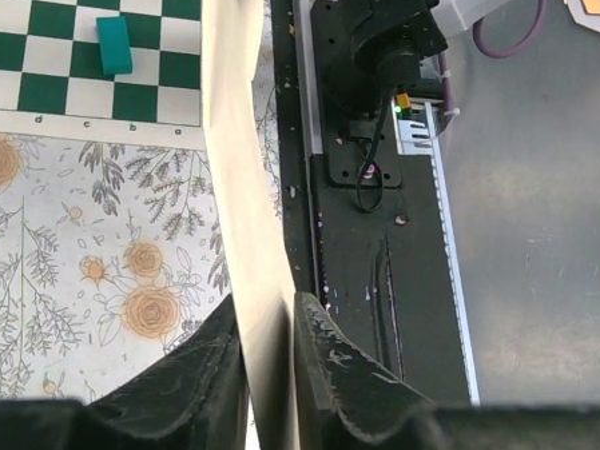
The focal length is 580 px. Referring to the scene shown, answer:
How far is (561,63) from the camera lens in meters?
0.653

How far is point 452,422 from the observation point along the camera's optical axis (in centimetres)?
3.3

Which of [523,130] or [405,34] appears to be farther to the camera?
[523,130]

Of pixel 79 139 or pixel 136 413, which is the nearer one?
pixel 136 413

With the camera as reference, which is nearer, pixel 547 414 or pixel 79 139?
pixel 547 414

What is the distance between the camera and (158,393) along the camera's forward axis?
0.079 m

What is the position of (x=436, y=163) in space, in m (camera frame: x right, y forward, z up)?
(0.129, 0.554, 0.058)

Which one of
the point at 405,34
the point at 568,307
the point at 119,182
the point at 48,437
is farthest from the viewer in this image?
the point at 568,307

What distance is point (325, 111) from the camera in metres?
0.529

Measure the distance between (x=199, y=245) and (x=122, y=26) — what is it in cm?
20.5

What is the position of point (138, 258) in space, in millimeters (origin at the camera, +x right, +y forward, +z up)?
(-126, 443, -26)

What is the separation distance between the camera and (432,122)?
571 mm

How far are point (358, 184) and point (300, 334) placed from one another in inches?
15.75

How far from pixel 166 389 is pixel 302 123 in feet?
1.528

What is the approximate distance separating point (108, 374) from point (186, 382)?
356 millimetres

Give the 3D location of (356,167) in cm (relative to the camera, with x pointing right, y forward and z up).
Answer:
(4.9, 51.7, 5.1)

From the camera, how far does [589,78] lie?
0.658 metres

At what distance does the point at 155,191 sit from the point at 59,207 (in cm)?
7.5

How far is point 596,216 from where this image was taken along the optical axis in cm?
59.0

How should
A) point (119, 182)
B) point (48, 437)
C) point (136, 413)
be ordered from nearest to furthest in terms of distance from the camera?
point (48, 437) < point (136, 413) < point (119, 182)

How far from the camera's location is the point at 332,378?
0.088m

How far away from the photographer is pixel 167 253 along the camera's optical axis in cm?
45.2

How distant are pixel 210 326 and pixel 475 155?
1.650ft
